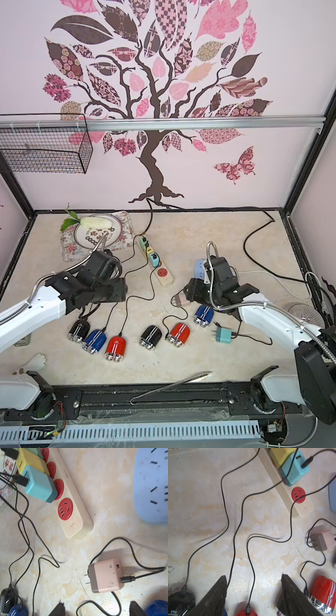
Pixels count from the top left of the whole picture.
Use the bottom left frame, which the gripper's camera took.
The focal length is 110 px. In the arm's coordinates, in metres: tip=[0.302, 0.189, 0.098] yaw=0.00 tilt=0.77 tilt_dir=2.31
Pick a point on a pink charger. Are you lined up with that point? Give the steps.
Pink charger: at (105, 576)
Spot straight below the gripper: (129, 585)
Error right in the picture: about -0.025 m
Error up in the picture: about 0.014 m
Picture right, in the arm's axes = (cos(yaw), sin(yaw)) = (cos(0.00), sin(0.00)) = (1.000, 0.000)
Picture up, in the arm's axes = (-sin(yaw), cos(yaw)) = (0.000, 1.000)
Move = error right * picture right + error up * picture up = -0.025 * (1.000, 0.000) + 0.014 * (0.000, 1.000) = (-0.025, 0.014) m
Goal = tip + move = (0.302, 0.189) + (-0.025, 0.014) = (0.277, 0.203) m
Distance to move = sqrt((-0.025)^2 + 0.014^2) = 0.029 m
Lined up (within 0.02 m)? 0.029 >= 0.02, so no
